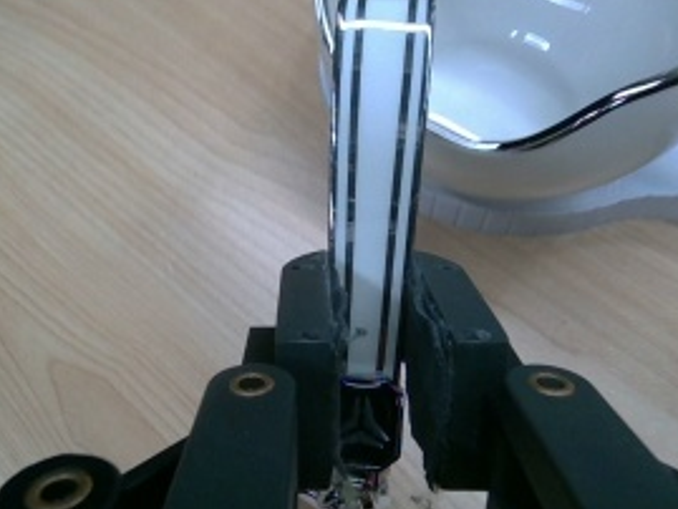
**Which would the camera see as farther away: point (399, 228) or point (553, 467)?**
point (399, 228)

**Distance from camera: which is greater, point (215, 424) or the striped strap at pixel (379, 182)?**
striped strap at pixel (379, 182)

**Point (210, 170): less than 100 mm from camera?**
Nope

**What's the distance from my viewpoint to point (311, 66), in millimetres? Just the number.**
264

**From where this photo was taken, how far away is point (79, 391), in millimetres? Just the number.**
200

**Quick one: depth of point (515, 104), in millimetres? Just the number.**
223

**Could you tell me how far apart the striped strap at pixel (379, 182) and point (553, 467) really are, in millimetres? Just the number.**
49

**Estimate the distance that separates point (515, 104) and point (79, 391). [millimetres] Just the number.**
202

